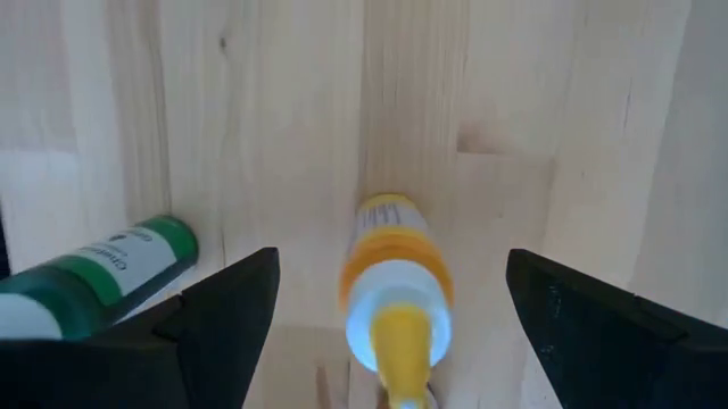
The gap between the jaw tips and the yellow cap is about 25 millimeters.
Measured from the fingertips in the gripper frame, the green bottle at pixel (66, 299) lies 105 millimeters to the left, 15 millimeters down and 3 millimeters forward.
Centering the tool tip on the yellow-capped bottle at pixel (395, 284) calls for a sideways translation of 2 millimeters to the left.
